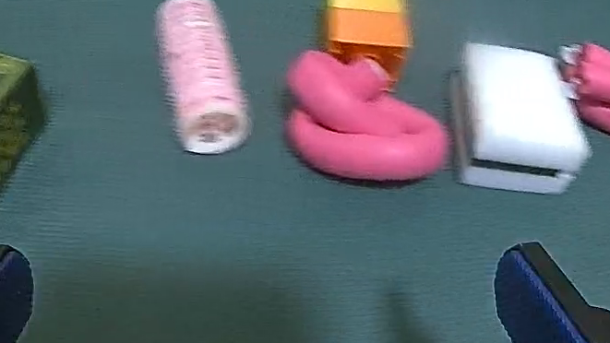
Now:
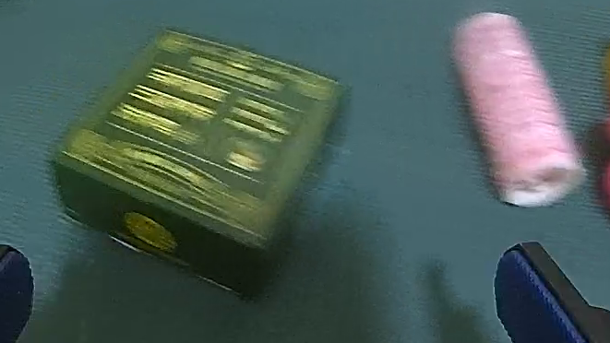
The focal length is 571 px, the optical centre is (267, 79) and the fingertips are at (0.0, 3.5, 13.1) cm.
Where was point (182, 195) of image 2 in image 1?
out of view
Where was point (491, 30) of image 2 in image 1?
[180, 8]
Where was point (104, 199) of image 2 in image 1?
out of view
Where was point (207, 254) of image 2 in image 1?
out of view
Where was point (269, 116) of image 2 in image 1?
out of view
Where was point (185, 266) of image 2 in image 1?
out of view
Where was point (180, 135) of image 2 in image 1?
out of view
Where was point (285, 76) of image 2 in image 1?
out of view
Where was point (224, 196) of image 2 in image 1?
out of view
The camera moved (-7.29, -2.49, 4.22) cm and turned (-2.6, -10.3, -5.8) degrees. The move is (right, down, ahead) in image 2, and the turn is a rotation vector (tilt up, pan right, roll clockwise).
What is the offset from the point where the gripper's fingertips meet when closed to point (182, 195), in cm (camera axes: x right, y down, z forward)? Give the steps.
In image 1: out of view, so can't triangulate
Depth by eye ~ 14.0 cm
Right of the camera = (x - centre x) * depth / focal length = (182 - 267) * 14.0 / 571 = -2.1 cm
Down from the camera = (y - centre y) * depth / focal length = (195 - 79) * 14.0 / 571 = 2.8 cm
From the fingertips = (right, down, depth) - fingertips = (-2.1, 2.8, 14.0) - (0.0, 3.5, 13.1) = (-2.1, -0.7, 0.9) cm
Is that point where the fingertips would close? maybe
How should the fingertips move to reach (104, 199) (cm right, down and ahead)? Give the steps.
In image 1: out of view, so can't triangulate
Depth by eye ~ 14.6 cm
Right of the camera ~ -4.3 cm
Down from the camera ~ 3.2 cm
From the fingertips = (right, down, depth) - fingertips = (-4.3, 3.2, 14.6) - (0.0, 3.5, 13.1) = (-4.3, -0.3, 1.5) cm
Is that point where the fingertips would close? no
